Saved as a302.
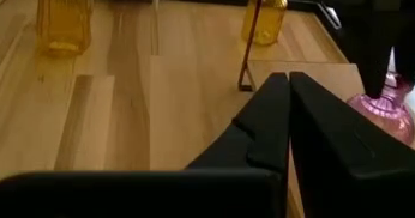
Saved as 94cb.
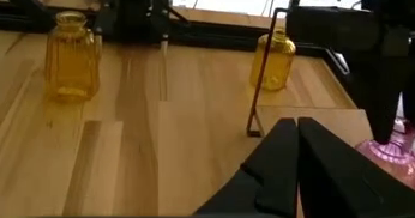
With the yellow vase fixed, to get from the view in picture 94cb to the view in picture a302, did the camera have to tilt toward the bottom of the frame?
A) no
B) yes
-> B
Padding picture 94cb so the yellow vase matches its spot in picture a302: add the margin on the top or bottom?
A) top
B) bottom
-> B
